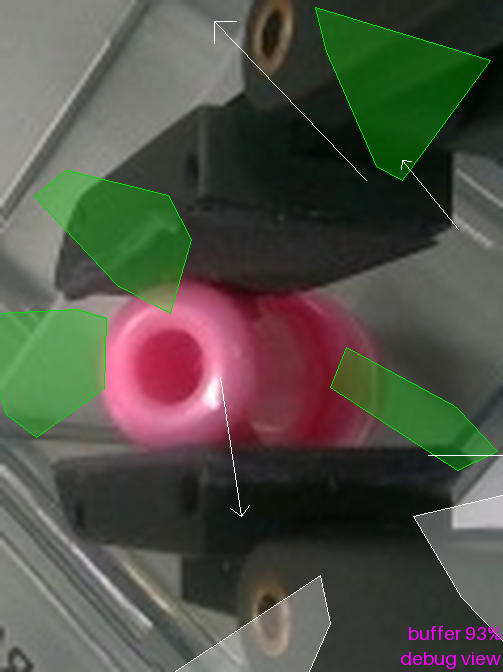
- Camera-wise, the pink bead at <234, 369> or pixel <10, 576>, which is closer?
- the pink bead at <234, 369>
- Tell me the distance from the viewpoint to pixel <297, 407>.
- 4.4 inches
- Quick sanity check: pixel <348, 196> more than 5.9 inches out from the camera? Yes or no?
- no
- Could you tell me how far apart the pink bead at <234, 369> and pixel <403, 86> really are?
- 1.5 inches
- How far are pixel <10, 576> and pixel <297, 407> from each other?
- 3.1 inches
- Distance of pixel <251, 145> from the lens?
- 3.4 inches
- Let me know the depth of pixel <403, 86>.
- 3.0 inches
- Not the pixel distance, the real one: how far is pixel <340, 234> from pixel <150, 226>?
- 0.7 inches
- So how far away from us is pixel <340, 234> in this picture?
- 3.6 inches
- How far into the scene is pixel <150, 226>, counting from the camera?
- 3.7 inches
